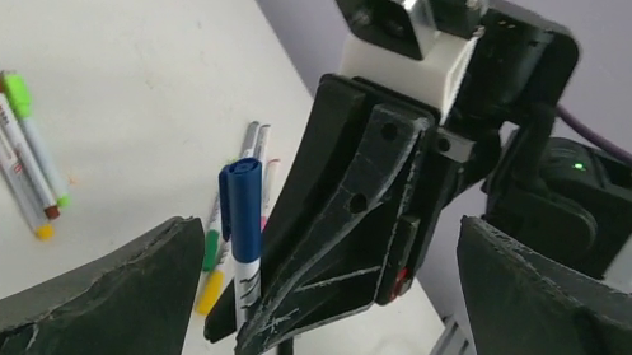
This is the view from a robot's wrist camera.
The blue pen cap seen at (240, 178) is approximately 0.014 m in width.
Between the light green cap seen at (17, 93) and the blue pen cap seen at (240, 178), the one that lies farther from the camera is the light green cap.
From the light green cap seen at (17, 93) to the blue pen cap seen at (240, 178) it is 0.288 m.
